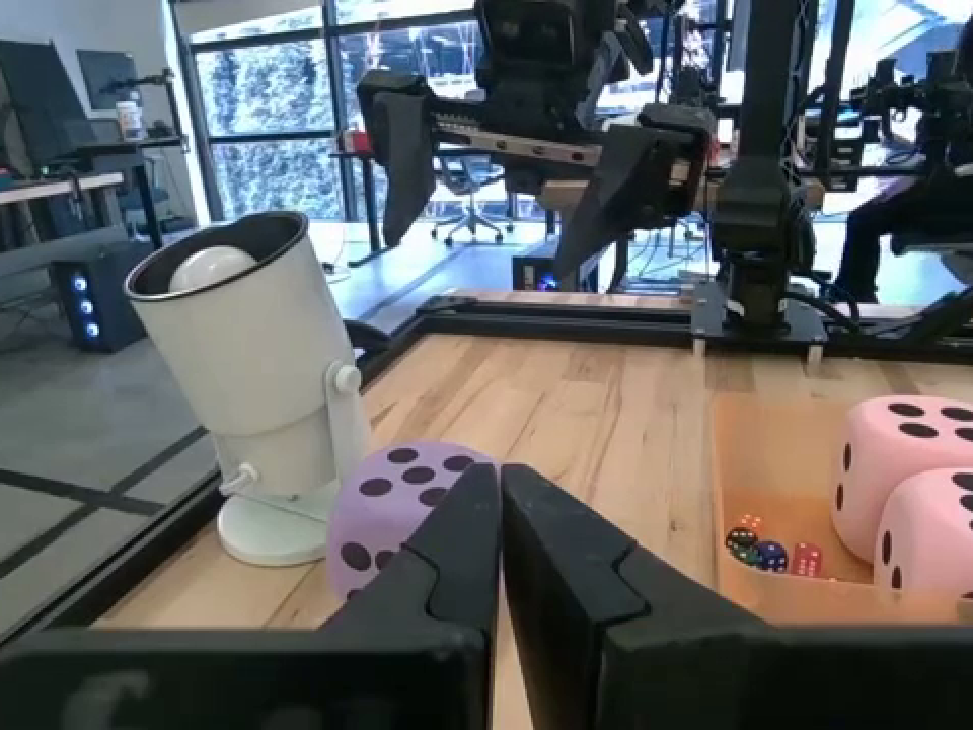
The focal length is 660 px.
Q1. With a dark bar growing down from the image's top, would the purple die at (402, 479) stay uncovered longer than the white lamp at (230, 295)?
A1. Yes

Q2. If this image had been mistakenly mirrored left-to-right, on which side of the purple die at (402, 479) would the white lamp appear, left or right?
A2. Right

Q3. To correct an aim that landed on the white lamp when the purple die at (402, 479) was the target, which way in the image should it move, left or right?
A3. Right

